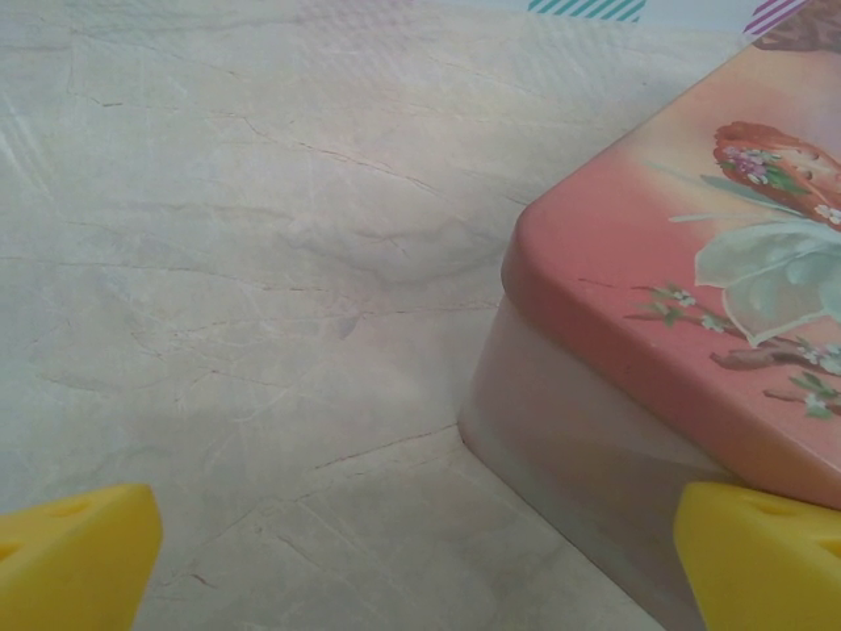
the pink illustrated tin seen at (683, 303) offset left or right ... Right by 5 cm.
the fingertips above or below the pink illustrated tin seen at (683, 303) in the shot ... Below.
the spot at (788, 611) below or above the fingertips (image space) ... Below.
